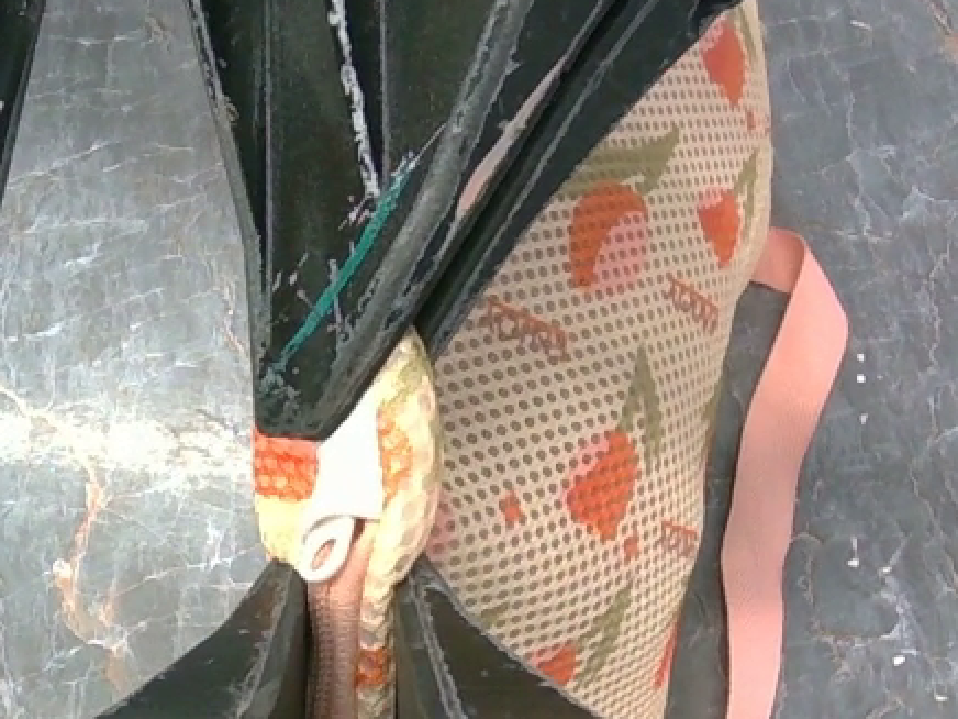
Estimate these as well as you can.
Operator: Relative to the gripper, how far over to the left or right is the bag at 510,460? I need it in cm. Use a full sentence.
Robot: Relative to the jaws, the side-to-side position of the bag at 510,460 is 2.8 cm to the right.
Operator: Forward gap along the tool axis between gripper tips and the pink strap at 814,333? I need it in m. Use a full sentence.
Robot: The fingertips would come level with the pink strap at 814,333 after a forward move of 0.146 m.
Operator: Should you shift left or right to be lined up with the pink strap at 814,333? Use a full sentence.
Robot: For alignment with the pink strap at 814,333, the direction of travel is right.
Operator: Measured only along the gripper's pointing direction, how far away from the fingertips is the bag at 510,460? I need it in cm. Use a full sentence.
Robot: The gripper's remaining advance to be level with the bag at 510,460 is 2.3 cm.
